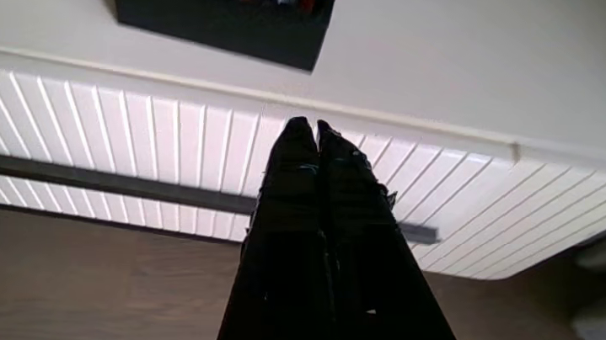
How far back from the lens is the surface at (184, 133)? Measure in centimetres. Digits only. 46.4
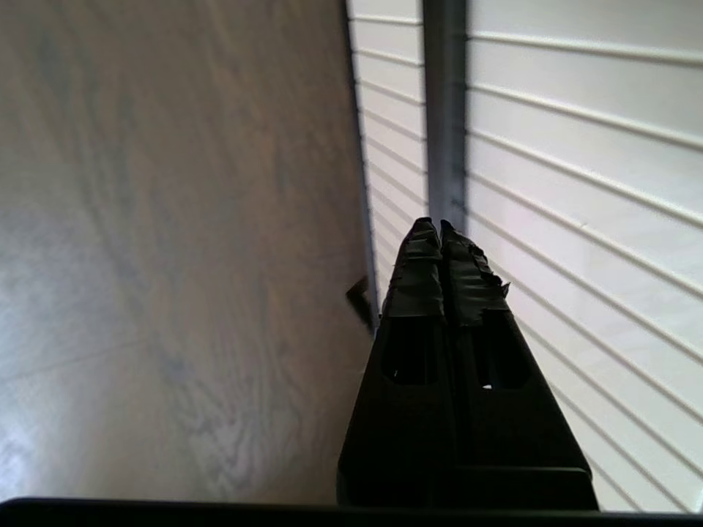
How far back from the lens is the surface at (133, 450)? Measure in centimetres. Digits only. 58.3
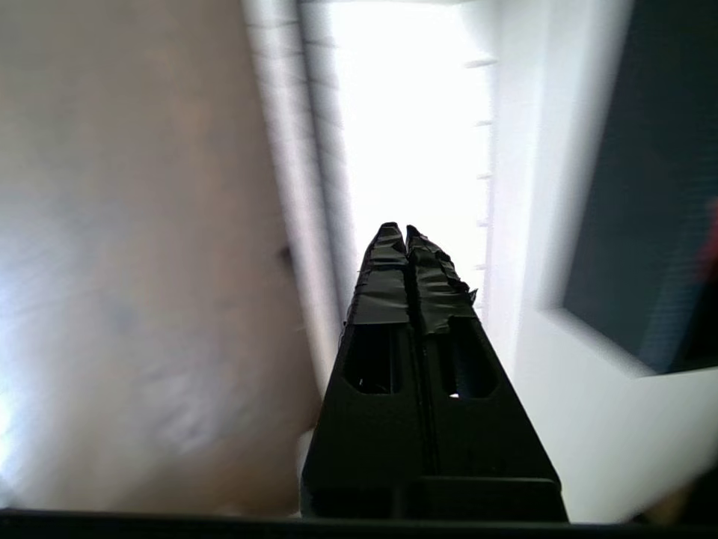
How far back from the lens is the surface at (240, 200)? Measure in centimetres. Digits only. 60.8
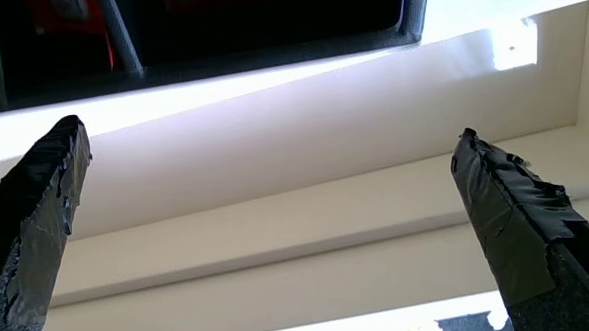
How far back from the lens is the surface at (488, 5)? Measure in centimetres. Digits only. 20.1
